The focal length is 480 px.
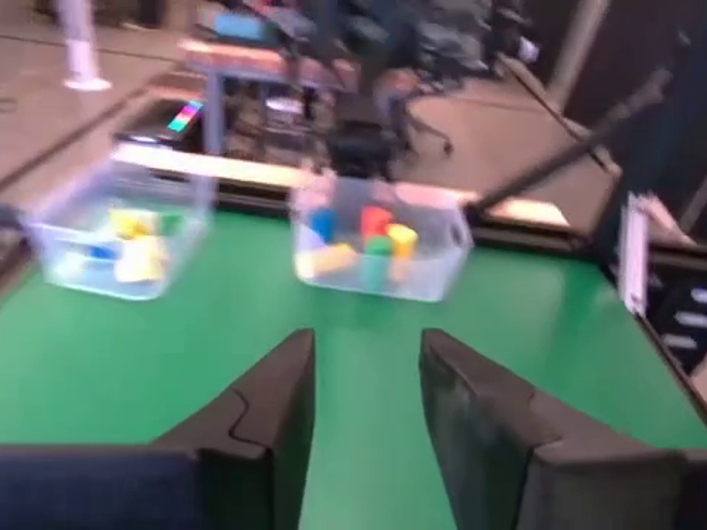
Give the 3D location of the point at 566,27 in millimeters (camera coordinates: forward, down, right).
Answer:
(3615, -1765, 1575)

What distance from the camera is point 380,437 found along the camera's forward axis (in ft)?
1.330

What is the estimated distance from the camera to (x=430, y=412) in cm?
9.7

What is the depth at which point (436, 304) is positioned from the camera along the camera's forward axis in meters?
0.570

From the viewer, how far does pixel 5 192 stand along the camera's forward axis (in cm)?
227.8

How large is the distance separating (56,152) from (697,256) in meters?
3.056

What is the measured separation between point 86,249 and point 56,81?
3.972 meters

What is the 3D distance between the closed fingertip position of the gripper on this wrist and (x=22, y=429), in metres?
0.386

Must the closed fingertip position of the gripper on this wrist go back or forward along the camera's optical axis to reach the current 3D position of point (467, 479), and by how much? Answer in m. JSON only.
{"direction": "back", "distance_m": 0.030}

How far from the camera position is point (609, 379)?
1.650 feet

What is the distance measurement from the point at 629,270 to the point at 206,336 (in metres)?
0.529

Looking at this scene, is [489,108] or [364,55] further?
[489,108]

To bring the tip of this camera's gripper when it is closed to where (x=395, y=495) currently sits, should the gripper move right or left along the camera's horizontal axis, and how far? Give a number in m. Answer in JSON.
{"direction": "right", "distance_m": 0.027}

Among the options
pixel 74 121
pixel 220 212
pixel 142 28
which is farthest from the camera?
pixel 142 28

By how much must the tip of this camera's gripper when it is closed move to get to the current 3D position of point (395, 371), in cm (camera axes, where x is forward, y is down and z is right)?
(36.1, 8.5, 3.6)

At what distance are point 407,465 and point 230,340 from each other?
0.681ft

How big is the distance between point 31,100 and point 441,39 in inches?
147.81

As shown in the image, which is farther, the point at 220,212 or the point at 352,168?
the point at 220,212

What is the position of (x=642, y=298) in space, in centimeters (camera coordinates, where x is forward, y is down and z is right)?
(61.6, 4.2, 36.4)

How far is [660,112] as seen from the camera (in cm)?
58.7

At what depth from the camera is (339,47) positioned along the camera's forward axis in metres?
0.410

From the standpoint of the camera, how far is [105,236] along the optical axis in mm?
461

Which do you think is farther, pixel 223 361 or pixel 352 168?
pixel 352 168

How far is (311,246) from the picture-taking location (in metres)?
0.538

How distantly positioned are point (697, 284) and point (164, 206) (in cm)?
76.4

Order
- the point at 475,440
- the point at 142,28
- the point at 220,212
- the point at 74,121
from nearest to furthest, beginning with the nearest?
1. the point at 475,440
2. the point at 220,212
3. the point at 74,121
4. the point at 142,28

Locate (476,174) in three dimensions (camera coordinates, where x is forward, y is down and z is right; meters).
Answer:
(2.985, -0.558, 0.753)
